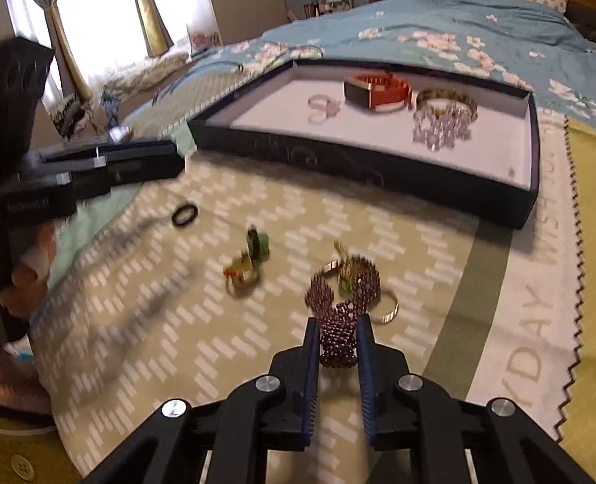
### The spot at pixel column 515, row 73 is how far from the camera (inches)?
20.4

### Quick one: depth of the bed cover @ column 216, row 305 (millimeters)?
161

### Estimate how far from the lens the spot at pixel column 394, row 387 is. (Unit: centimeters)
7.1

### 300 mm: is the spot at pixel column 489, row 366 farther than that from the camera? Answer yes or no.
No.

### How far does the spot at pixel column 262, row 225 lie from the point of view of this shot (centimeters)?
19.4

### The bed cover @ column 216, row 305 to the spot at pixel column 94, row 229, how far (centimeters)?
17.9

